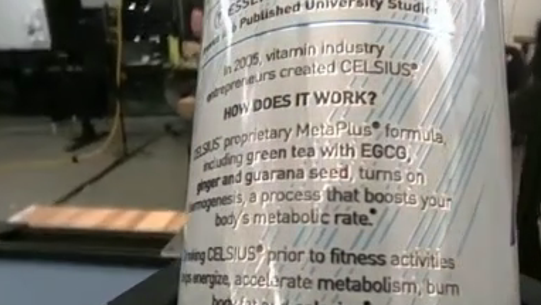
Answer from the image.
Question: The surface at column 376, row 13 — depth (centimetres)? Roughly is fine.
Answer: Estimated at 7 centimetres.

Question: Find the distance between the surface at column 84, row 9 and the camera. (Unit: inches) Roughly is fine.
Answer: 143 inches from the camera.

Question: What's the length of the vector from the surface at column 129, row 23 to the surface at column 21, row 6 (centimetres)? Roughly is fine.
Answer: About 78 centimetres, straight-line.

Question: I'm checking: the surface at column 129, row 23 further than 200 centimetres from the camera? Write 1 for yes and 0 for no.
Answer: 1

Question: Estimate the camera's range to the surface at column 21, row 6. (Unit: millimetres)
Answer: Roughly 3571 millimetres.

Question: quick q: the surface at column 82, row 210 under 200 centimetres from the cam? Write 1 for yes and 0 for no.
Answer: 1

